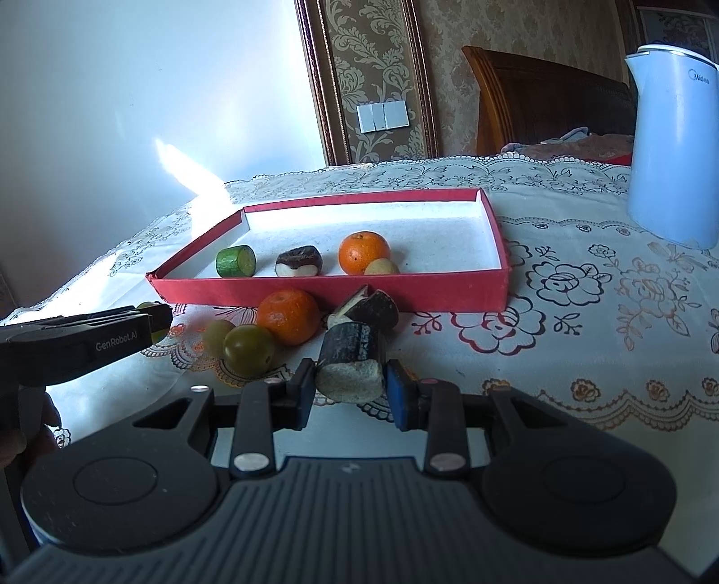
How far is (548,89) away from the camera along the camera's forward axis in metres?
1.131

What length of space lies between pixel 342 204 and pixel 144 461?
0.377 m

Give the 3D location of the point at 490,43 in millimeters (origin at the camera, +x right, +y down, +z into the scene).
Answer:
(591, -1005, 1035)

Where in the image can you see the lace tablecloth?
(584, 314)

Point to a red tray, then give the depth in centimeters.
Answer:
(332, 292), 23.5 centimeters

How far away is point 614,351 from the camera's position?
157 mm

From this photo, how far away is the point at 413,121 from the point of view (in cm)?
100.8

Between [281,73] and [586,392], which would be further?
[281,73]

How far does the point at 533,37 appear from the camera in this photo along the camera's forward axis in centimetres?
109.6

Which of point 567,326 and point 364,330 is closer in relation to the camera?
point 364,330

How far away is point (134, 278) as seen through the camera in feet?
1.278

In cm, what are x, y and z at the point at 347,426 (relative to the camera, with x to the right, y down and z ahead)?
(-0.1, 7.3, 16.3)

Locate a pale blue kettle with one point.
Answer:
[674,148]

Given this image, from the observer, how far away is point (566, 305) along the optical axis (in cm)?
20.5

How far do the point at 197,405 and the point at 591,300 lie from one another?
25.1cm

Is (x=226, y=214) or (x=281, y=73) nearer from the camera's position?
(x=226, y=214)

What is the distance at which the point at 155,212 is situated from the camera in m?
0.885

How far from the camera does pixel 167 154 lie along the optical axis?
831 millimetres

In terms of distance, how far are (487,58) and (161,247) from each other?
50.32 inches

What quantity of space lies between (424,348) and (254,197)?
53.3 cm
